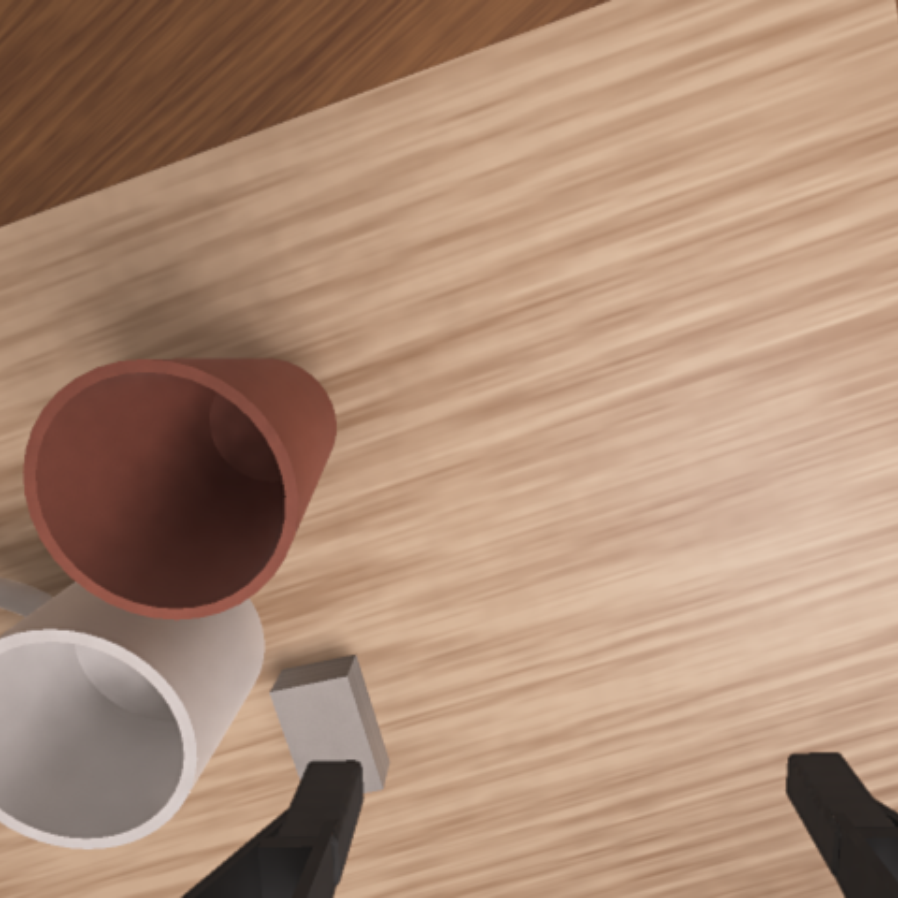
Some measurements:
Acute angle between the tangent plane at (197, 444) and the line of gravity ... 7 deg
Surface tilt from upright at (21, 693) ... 0 deg
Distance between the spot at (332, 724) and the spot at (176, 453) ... 0.11 meters
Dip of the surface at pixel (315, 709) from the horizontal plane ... 0 deg
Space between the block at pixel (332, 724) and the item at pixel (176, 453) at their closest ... 0.07 meters
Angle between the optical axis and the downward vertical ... 15 deg
